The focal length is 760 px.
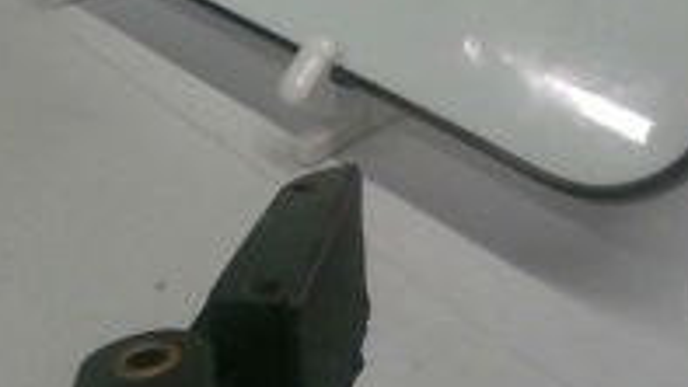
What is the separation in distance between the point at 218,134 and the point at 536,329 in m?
0.133

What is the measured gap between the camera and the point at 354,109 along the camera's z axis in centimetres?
24.6

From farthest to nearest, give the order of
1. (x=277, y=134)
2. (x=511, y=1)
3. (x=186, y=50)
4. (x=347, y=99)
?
(x=186, y=50), (x=277, y=134), (x=347, y=99), (x=511, y=1)

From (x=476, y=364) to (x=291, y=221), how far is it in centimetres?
10.9

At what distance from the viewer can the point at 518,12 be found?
7.93 inches

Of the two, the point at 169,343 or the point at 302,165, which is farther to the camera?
the point at 302,165

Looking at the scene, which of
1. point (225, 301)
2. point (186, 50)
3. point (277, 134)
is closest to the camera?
point (225, 301)

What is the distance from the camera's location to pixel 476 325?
7.60 inches

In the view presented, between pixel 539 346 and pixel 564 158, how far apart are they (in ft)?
0.156

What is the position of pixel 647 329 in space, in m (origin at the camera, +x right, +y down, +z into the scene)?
(0.077, 0.035, 0.183)

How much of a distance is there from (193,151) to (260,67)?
0.051 metres

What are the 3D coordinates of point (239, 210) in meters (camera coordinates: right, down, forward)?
(-0.030, 0.005, 0.239)

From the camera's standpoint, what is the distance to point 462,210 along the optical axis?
22.4 centimetres

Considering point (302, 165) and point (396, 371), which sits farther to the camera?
point (302, 165)

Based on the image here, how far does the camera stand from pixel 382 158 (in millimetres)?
248

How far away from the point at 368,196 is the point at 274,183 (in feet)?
0.103

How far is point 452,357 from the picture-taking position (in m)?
0.187

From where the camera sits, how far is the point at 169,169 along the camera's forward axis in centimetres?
25.9

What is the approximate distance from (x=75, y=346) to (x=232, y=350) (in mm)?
147

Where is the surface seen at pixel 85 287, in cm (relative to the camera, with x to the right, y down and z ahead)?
(-6.9, 2.6, 22.4)

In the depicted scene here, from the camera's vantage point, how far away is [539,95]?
0.192 metres

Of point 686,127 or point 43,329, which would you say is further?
point 43,329

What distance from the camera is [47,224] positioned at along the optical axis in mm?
247
